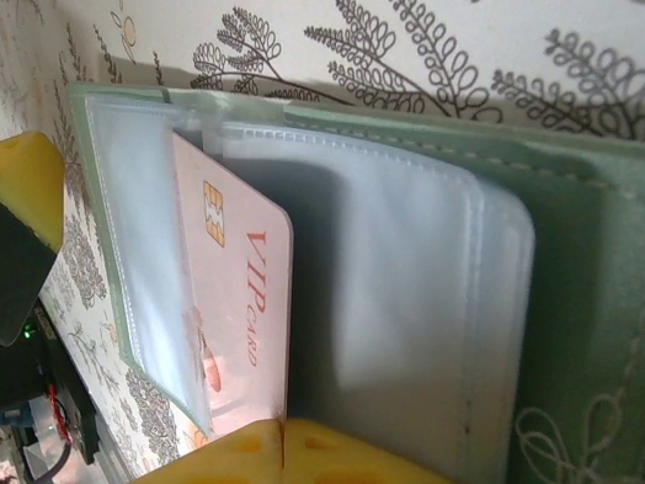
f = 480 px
the pink card at x=241, y=298 separation from fingertips ... 29mm
